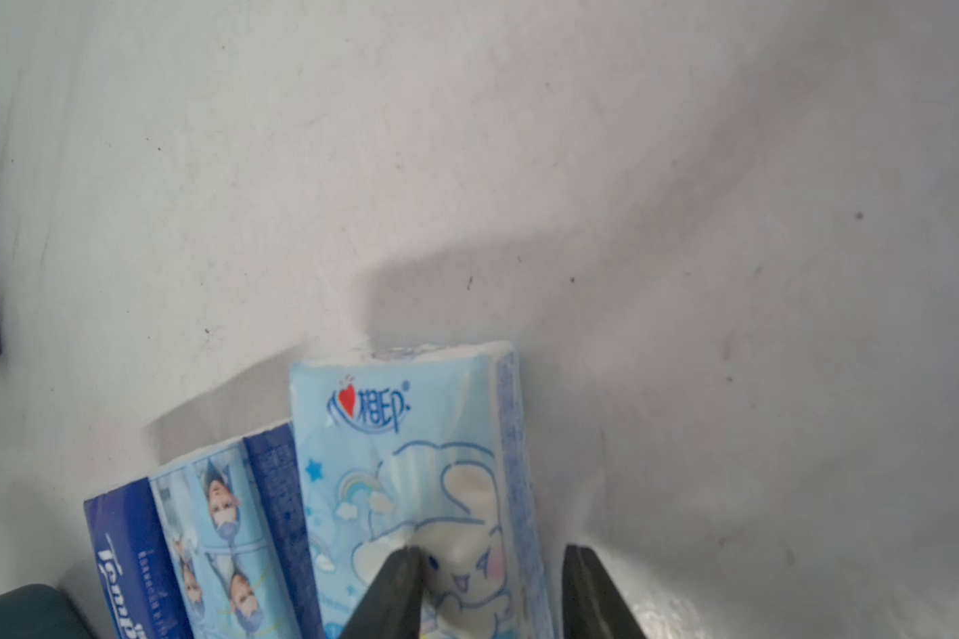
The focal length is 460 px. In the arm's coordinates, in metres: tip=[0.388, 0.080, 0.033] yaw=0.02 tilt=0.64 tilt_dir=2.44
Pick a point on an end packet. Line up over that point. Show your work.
End packet: pixel (415, 471)
Where the gripper would land: (493, 573)
Gap right in the image: about -0.010 m
Gap up in the image: about 0.023 m
Image right, in the arm's axes = (cos(yaw), sin(yaw)) = (cos(0.02), sin(0.02)) = (1.000, 0.020)
Image up, in the arm's axes = (-sin(yaw), cos(yaw)) = (-0.020, 1.000)
Move = gap right * image right + gap up * image up = -0.010 * (1.000, 0.020) + 0.023 * (-0.020, 1.000) = (-0.010, 0.023) m
Goal = tip + move = (0.388, 0.080) + (-0.010, 0.023) = (0.378, 0.103) m
Length of the move = sqrt((-0.010)^2 + 0.023^2) = 0.025 m
Lined up already (within 0.02 m)? 0.025 >= 0.02, so no
